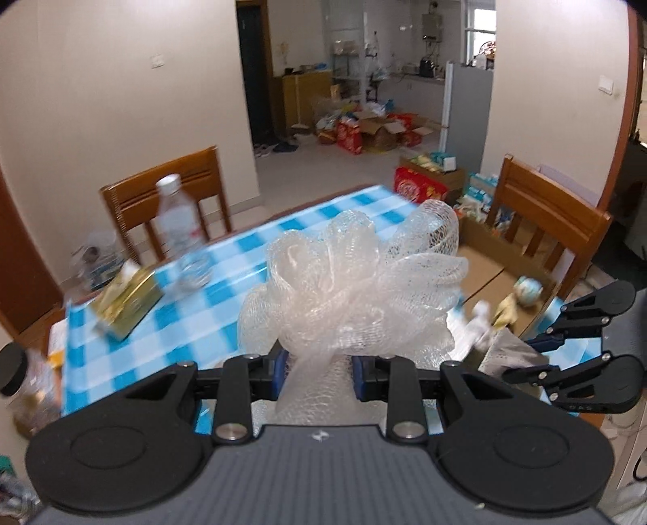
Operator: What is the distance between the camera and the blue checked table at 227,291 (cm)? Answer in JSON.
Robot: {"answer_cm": 53.8}
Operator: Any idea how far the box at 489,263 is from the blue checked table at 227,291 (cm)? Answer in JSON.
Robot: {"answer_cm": 51.6}
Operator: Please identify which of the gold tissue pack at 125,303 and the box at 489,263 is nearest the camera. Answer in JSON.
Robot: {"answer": "gold tissue pack"}
